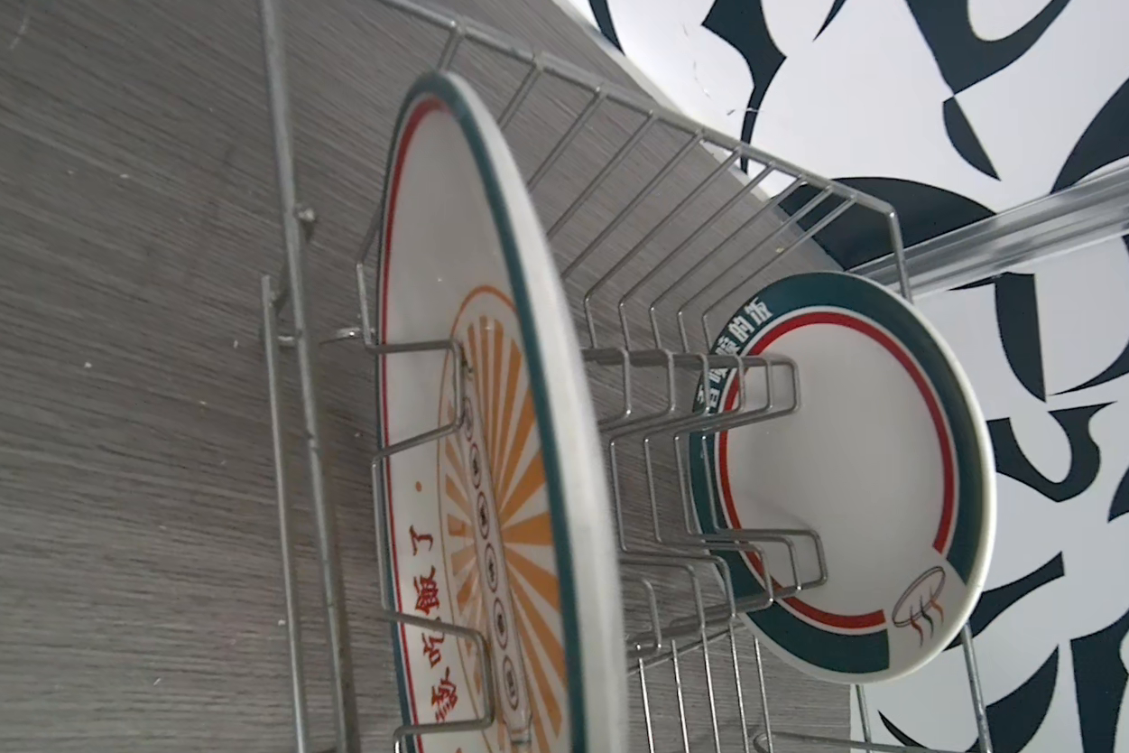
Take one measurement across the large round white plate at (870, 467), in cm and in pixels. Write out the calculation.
True span ~ 17.4 cm
Opposite edges: (753, 297), (938, 653)
Span in pixels = sqrt((938 - 753)**2 + (653 - 297)**2) = 401 px
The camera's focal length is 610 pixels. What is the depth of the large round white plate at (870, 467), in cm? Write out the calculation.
Depth = focal length * true span / span in pixels = 610 * 17.4 / 401 = 26.5 cm
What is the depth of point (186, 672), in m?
0.20
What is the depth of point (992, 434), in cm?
50.3
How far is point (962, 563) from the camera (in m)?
0.23
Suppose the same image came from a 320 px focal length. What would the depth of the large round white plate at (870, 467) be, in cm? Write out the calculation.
Depth = focal length * true span / span in pixels = 320 * 17.4 / 401 = 13.9 cm
